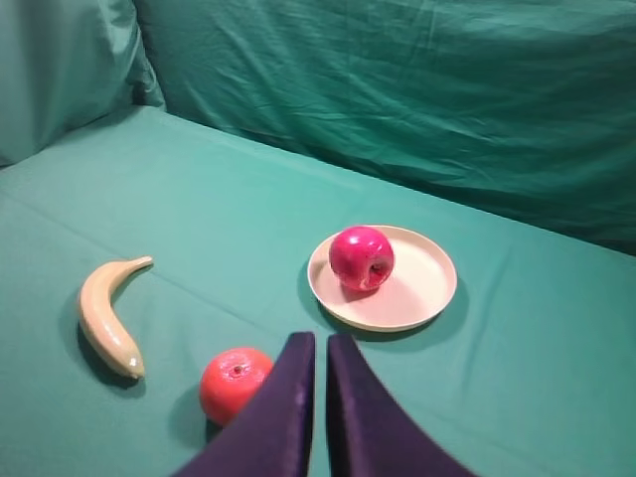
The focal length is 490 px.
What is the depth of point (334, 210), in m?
0.765
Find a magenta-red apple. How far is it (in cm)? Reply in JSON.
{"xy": [363, 258], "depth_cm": 57.1}
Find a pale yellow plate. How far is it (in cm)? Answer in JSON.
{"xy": [426, 283], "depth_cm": 62.8}
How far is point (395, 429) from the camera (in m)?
0.078
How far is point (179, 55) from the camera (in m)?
0.987
